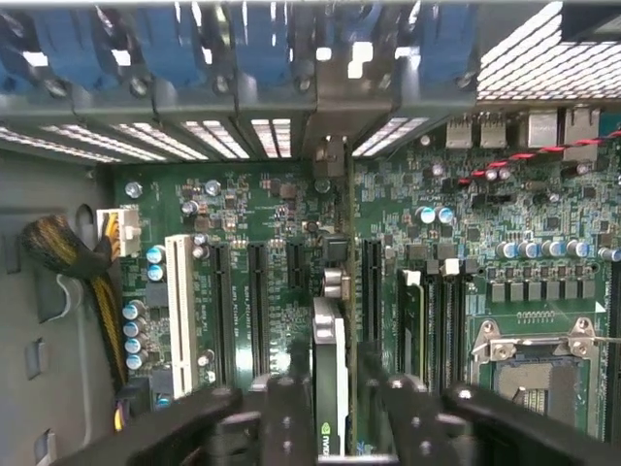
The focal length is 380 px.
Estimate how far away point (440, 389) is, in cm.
21.6
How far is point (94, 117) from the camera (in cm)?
10.1
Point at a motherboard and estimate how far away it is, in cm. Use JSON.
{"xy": [475, 261], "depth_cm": 19.7}
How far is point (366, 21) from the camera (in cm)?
8.7
